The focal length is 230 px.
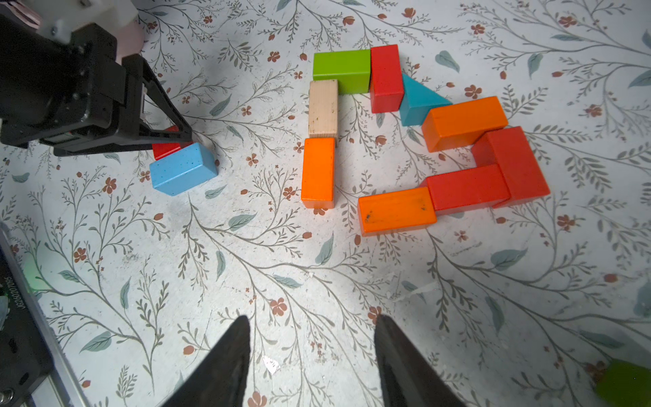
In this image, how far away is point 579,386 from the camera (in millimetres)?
169

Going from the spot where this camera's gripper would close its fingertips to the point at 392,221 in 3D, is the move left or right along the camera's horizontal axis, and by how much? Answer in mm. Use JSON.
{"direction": "right", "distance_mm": 64}

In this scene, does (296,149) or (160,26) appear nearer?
(296,149)

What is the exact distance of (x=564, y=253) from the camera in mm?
193

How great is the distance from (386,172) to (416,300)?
0.374ft

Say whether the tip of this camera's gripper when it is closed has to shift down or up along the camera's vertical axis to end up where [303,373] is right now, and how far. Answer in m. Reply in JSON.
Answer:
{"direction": "down", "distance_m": 0.088}

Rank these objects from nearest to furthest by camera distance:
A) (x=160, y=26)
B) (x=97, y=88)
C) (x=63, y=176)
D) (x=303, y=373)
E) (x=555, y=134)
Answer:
1. (x=97, y=88)
2. (x=303, y=373)
3. (x=555, y=134)
4. (x=63, y=176)
5. (x=160, y=26)

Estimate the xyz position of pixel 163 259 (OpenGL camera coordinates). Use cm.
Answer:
(-15.7, -5.8, -23.8)

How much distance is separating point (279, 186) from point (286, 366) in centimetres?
15.6

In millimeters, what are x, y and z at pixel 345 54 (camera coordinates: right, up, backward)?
(32, 145, -244)

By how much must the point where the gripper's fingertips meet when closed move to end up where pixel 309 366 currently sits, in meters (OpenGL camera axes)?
(-0.006, -0.082, -0.100)

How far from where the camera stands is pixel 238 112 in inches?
10.92

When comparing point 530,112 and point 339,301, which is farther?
point 530,112

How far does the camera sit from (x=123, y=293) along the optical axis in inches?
9.18

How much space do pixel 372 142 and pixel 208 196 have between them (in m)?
0.186

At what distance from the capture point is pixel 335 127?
0.223 meters

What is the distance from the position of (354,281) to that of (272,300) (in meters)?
0.078

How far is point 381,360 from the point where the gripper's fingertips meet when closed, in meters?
0.027

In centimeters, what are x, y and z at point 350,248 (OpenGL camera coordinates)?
(3.3, -4.4, -21.7)

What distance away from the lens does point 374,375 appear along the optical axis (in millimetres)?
187

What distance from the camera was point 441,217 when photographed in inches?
8.46

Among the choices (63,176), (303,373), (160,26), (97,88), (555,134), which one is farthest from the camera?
(160,26)

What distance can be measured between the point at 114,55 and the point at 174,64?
18.0cm

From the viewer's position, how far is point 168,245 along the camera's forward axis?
0.793ft

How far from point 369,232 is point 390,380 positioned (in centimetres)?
11.7

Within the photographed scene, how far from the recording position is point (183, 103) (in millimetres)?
292

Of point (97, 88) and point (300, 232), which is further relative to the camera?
point (300, 232)
